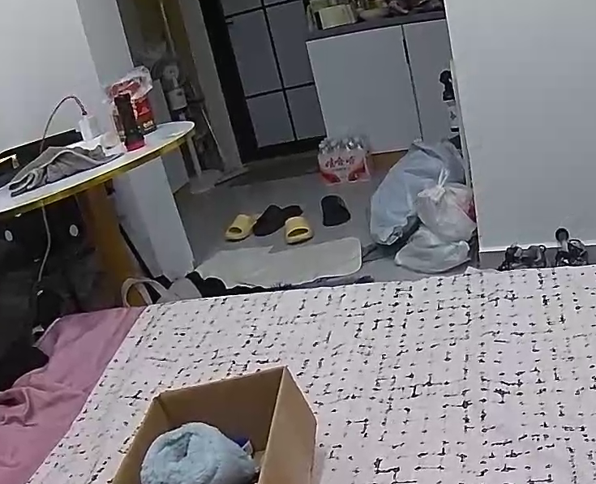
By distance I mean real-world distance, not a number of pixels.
(1) what is distance between the spot at [173, 69] and the spot at [218, 19]
Tell me briefly.
Solution: Approximately 0.42 meters.
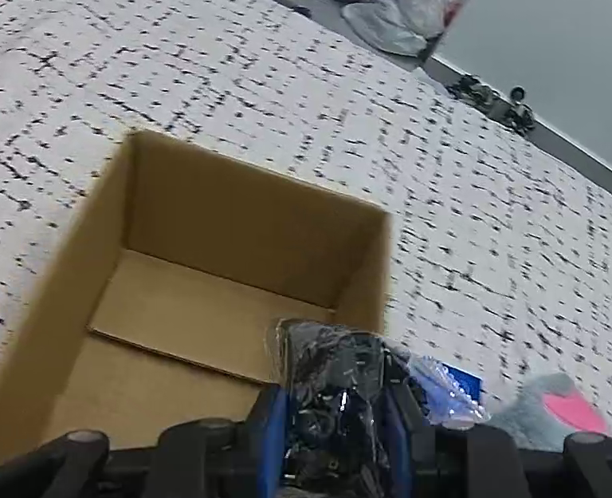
(2) what is distance between the spot at [547, 428] and the spot at [237, 358]
Tell me briefly.
Solution: Approximately 0.20 meters.
